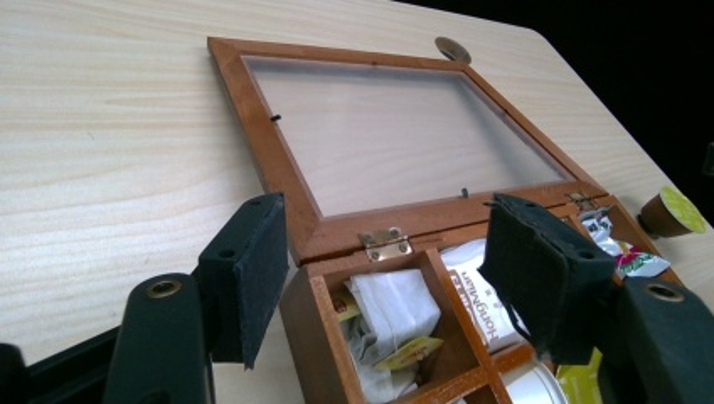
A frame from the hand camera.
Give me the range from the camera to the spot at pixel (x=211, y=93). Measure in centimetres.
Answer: That's 24.9 cm.
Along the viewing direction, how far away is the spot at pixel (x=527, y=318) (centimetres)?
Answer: Estimated at 7.9 cm.
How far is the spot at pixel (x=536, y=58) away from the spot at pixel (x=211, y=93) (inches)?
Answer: Best guess: 18.3 in.
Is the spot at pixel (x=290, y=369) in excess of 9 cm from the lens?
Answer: yes
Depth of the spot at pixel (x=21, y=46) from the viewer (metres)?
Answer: The camera is 0.212 m from the spot at pixel (x=21, y=46).
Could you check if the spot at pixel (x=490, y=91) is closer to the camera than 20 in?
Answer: yes
